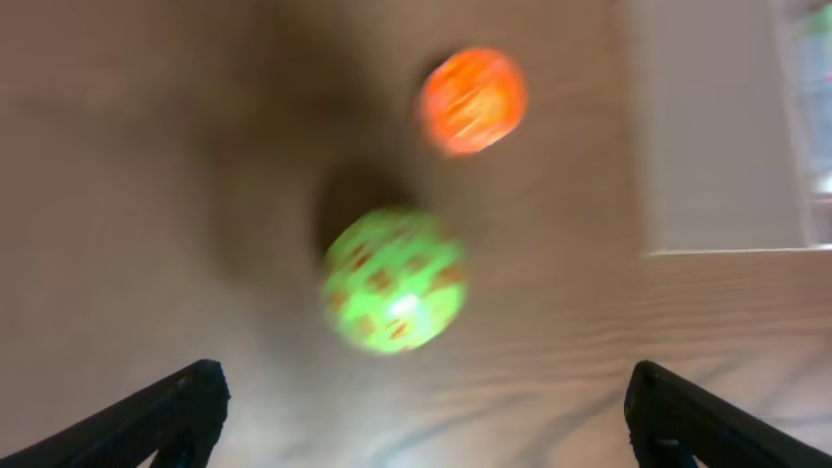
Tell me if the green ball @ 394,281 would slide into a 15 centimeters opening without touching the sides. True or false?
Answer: true
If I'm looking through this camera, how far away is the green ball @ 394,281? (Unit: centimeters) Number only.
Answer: 16.8
